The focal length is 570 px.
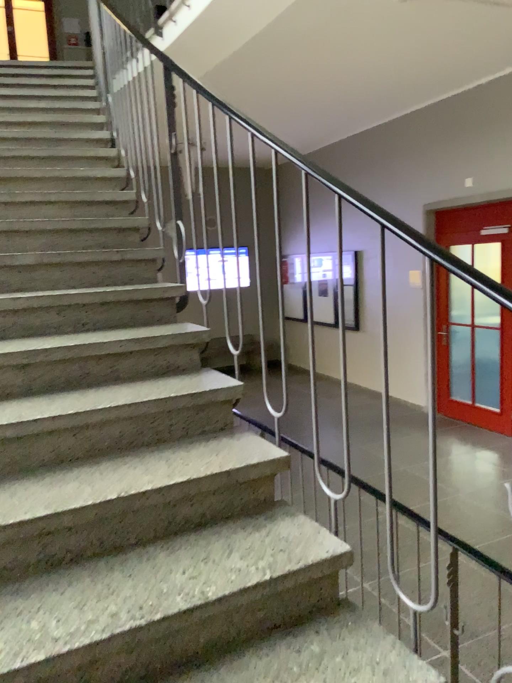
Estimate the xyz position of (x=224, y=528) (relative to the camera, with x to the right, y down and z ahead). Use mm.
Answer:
(-84, 531, 1547)

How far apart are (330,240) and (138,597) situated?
3.07 feet

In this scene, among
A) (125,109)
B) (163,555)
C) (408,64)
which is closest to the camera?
(163,555)

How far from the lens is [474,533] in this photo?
12.5 ft

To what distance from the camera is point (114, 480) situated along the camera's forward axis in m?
1.52

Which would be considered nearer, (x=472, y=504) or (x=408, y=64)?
(x=472, y=504)

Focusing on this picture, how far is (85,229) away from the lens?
2771 millimetres

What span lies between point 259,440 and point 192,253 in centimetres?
82

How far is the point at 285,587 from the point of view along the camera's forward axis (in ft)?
4.47

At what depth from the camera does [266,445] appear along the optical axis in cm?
174

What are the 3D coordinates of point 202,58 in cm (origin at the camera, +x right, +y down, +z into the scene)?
(-40, -213, 438)

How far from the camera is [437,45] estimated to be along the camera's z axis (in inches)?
170

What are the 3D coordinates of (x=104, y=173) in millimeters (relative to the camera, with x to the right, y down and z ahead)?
(-903, -960, 3383)

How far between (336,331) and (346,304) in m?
0.08

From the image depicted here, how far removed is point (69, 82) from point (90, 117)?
95 centimetres

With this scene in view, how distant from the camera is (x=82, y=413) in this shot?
169cm

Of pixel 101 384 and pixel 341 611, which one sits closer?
pixel 341 611

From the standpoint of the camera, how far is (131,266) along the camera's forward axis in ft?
8.38

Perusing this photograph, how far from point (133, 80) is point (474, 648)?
3.32 meters

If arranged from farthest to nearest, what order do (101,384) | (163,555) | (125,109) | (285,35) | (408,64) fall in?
(408,64), (285,35), (125,109), (101,384), (163,555)

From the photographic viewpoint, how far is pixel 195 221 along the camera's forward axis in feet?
7.34

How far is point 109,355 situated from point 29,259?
0.72 meters

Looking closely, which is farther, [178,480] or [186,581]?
[178,480]
